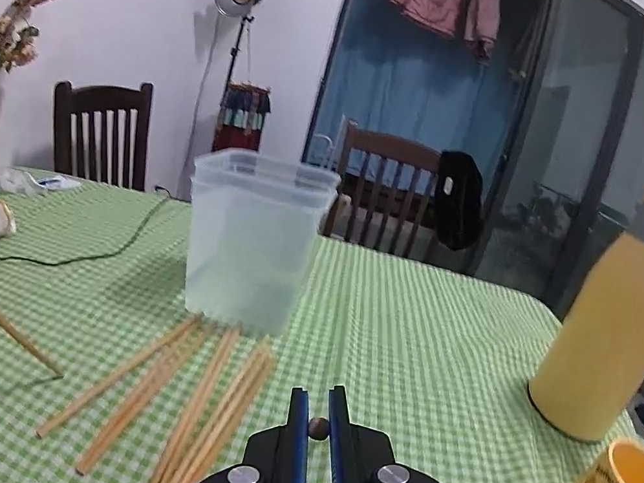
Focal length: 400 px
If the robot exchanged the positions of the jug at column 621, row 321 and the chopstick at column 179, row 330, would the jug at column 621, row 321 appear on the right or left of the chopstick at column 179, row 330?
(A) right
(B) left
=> B
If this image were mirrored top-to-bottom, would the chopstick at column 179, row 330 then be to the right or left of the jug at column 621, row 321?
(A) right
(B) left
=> B
